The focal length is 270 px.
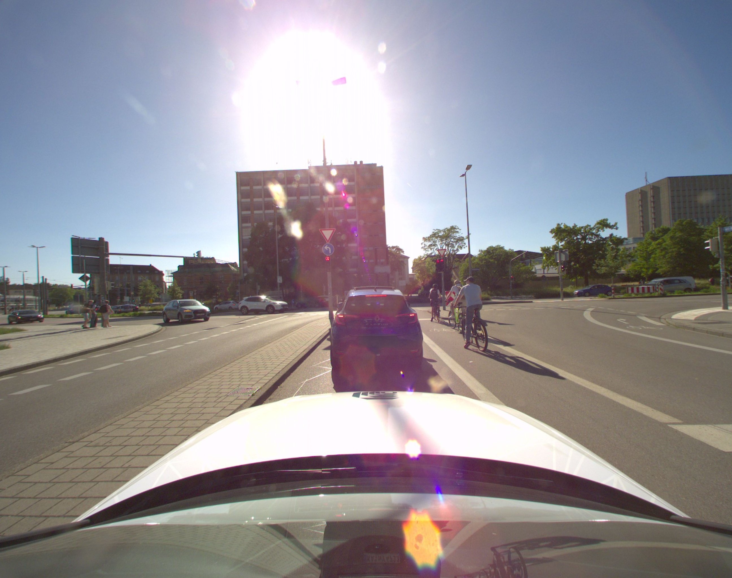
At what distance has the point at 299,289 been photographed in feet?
176

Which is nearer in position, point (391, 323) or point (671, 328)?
point (391, 323)

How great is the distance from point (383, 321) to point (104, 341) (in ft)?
40.7

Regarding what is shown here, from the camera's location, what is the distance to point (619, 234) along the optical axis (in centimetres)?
4313

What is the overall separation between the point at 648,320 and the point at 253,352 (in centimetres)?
1439

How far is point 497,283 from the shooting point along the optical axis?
46.2m

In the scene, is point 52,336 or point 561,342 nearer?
point 561,342

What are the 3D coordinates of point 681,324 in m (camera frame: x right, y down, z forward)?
(10.57, 1.27, 9.34)

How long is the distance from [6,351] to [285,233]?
45.3 metres

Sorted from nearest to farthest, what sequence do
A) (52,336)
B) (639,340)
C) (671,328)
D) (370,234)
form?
(639,340)
(671,328)
(52,336)
(370,234)

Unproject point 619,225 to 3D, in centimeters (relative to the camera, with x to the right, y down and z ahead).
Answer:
(3908, -970, 4314)

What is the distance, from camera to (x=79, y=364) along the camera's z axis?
22.7ft

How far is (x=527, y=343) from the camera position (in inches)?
292

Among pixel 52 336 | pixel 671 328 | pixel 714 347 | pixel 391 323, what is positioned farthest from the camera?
pixel 52 336

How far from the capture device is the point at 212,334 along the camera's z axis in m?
11.4

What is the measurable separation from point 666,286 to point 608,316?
21.5m

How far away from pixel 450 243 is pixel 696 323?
61.8 metres

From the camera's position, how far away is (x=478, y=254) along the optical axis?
45965mm

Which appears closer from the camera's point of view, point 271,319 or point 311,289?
point 271,319

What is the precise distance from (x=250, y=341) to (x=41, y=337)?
46.5ft

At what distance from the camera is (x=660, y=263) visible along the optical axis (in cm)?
5592

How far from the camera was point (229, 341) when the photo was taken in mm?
8910

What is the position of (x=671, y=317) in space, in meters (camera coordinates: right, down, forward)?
(11.99, 1.19, 10.92)
